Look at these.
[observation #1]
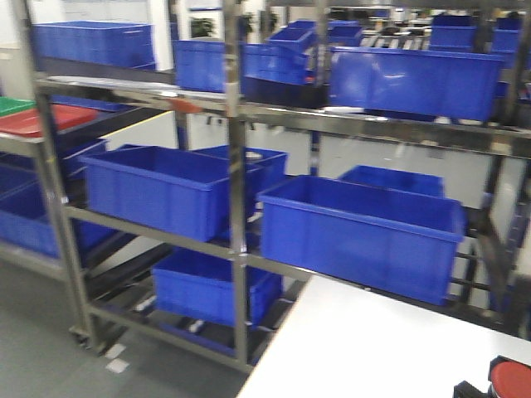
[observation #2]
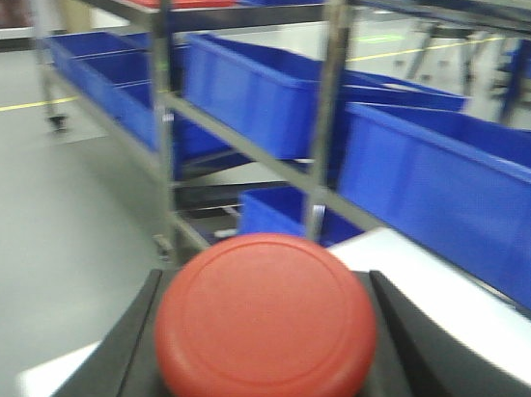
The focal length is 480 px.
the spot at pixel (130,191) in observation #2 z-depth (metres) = 2.19
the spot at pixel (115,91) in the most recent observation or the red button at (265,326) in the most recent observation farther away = spot at pixel (115,91) in the most recent observation
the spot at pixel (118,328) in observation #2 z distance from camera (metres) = 0.10
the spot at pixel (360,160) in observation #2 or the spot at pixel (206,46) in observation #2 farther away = spot at pixel (206,46) in observation #2
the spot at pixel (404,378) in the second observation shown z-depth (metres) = 0.09
